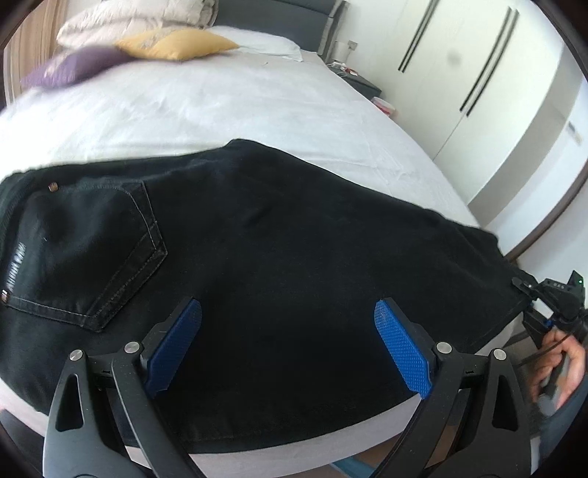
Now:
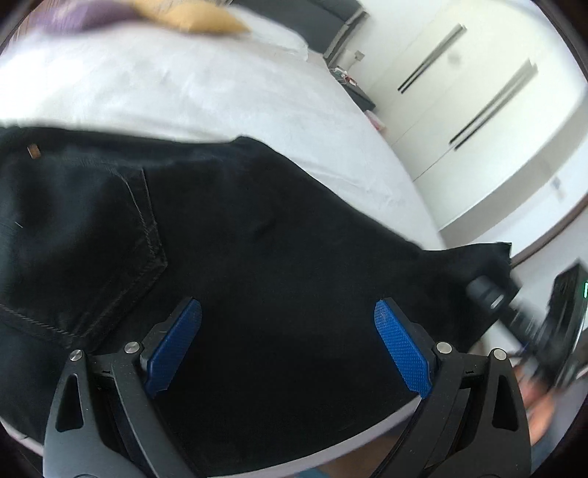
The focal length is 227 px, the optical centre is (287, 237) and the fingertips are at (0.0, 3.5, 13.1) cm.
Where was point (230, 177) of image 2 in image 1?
[223, 175]
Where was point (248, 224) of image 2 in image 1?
[244, 212]
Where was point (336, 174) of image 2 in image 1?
[338, 158]
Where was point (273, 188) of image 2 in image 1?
[266, 178]
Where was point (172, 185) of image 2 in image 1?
[171, 190]
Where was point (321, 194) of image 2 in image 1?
[317, 176]
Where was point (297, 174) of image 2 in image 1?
[290, 163]
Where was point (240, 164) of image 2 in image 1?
[232, 162]
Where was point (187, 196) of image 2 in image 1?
[187, 197]
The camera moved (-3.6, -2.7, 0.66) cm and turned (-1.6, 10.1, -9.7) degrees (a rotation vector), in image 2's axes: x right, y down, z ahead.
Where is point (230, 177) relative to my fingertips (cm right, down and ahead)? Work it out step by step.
Same point in image 1: (223, 175)
Lens distortion: small
Without the rotation = (223, 175) rotated by (1.6, -10.1, 9.7) degrees = (190, 150)
Parallax in x = 190 - 230 = -40 px
Pixels from centre = 190 - 287 = -97 px
Depth = (focal length * move right - pixels from centre * move ahead) / parallax = (227 * (-3.6) - (-97) * 0.66) / (-40) = (-817.2 - (-64.02)) / (-40) = -753.18 / (-40) = 18.8 cm
Right of the camera ~ -4.9 cm
Down from the camera ~ -5.2 cm
From the fingertips = (right, down, depth) - fingertips = (-4.9, -5.2, 18.8) - (0.0, 3.5, 13.1) = (-4.9, -8.7, 5.7) cm
Between the fingers? no
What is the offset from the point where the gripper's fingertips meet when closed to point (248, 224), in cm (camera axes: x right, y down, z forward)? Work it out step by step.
Same point in image 1: (244, 212)
Lens distortion: small
Without the rotation = (244, 212) rotated by (1.6, -10.1, 9.7) degrees = (206, 193)
Parallax in x = 206 - 248 = -42 px
Pixels from centre = 206 - 287 = -81 px
Depth = (focal length * move right - pixels from centre * move ahead) / parallax = (227 * (-3.6) - (-81) * 0.66) / (-42) = (-817.2 - (-53.46)) / (-42) = -763.74 / (-42) = 18.2 cm
Right of the camera = (x - centre x) * depth / focal length = (248 - 287) * 18.2 / 227 = -3.1 cm
Down from the camera = (y - centre y) * depth / focal length = (224 - 237) * 18.2 / 227 = -1.0 cm
From the fingertips = (right, down, depth) - fingertips = (-3.1, -1.0, 18.2) - (0.0, 3.5, 13.1) = (-3.1, -4.5, 5.1) cm
Between the fingers? no
